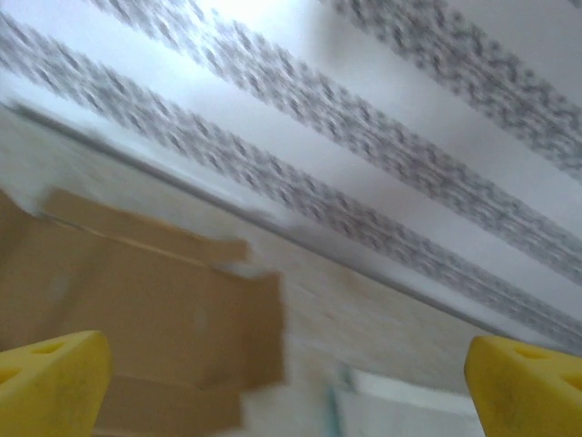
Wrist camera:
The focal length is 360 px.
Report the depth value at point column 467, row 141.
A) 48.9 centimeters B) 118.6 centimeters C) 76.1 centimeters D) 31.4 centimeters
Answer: A
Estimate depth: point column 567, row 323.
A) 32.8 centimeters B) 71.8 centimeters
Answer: B
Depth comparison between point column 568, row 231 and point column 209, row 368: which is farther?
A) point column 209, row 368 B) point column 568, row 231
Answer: B
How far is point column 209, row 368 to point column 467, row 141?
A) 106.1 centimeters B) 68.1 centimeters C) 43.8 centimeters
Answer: C
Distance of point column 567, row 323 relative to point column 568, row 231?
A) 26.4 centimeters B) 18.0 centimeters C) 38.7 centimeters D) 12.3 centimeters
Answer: A
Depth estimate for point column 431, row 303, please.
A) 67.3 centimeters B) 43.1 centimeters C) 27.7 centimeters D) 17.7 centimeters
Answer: A
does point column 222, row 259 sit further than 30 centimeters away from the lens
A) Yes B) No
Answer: A
